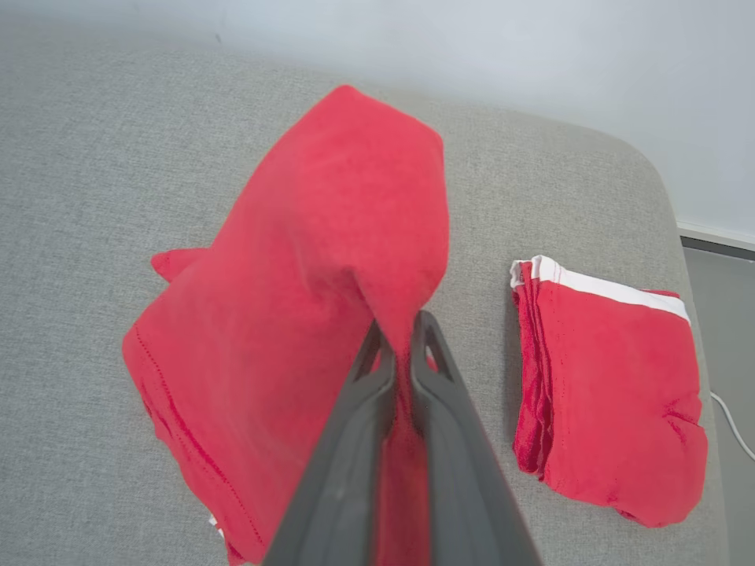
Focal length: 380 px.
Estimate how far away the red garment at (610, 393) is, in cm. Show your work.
True size ≈ 14.9 cm
Opposite edges: (609, 281), (611, 505)
Size in pixels = √((611 − 609)² + (505 − 281)²) = 224 px
Distance from the camera = focal length × true size ÷ size in pixels = 380 × 14.9 ÷ 224 = 25.3 cm
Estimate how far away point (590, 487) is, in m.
0.228
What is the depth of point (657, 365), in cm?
27.8
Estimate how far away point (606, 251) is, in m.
0.335
